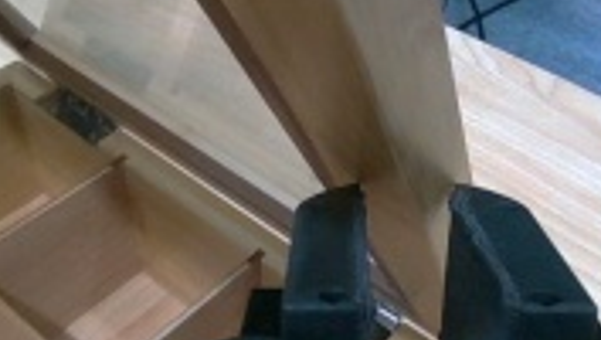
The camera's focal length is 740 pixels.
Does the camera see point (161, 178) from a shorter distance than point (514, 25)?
yes

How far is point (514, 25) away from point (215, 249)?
approx 1510 mm

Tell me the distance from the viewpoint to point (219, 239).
That's 258 mm.

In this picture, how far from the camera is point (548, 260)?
That's 83 mm.

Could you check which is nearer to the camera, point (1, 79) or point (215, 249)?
Point (215, 249) is the nearer one.

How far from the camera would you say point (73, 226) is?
Roughly 274 mm.

